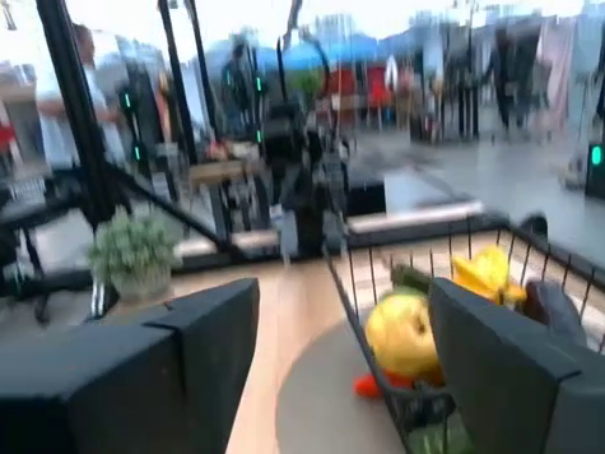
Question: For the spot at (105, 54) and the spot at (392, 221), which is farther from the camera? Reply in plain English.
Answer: The spot at (105, 54) is further.

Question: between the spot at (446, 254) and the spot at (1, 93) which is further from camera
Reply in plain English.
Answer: Looks like the spot at (1, 93).

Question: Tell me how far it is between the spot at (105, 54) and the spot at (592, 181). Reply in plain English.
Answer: Looks like 4.01 metres.

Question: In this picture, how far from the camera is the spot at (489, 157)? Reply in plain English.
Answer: 5.14 metres, roughly.

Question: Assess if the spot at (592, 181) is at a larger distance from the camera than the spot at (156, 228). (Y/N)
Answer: Y

